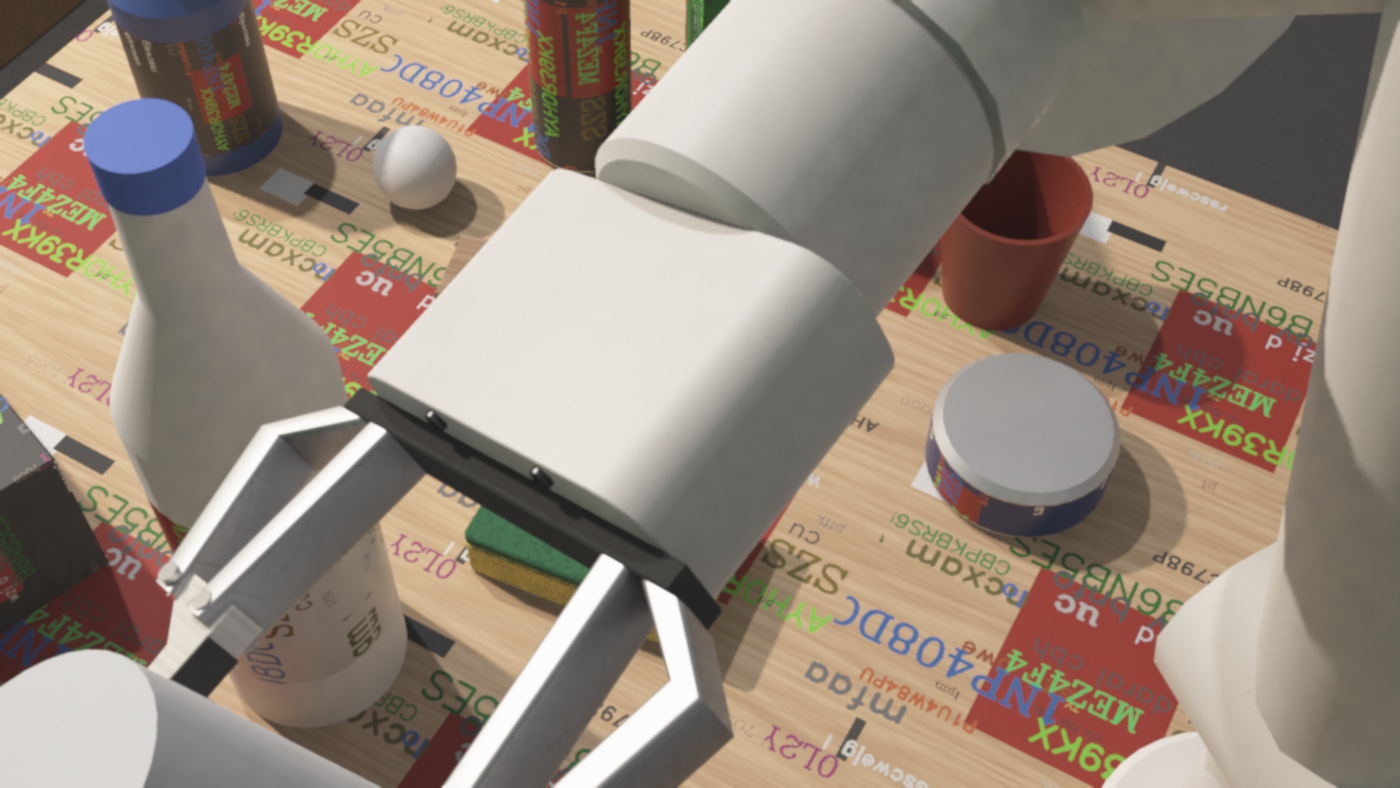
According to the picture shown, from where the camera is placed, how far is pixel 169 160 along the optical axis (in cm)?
44.9

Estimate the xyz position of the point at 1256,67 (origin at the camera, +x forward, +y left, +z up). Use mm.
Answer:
(2221, -762, 447)

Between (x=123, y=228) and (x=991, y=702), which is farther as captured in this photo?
(x=991, y=702)

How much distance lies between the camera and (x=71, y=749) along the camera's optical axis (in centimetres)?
26.4

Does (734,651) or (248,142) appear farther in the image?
(248,142)

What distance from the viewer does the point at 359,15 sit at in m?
0.94

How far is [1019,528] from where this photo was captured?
725 mm

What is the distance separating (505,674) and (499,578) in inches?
1.78

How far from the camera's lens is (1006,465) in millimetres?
717

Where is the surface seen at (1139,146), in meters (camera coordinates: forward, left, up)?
(2.124, -0.576, 0.324)

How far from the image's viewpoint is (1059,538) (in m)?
0.74

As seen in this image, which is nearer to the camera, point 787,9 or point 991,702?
point 787,9

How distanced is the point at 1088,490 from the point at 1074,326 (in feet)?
0.41

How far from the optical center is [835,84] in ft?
1.03

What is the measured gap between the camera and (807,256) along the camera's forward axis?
29.7 cm

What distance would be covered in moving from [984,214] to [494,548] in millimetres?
304

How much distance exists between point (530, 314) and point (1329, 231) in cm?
65.1
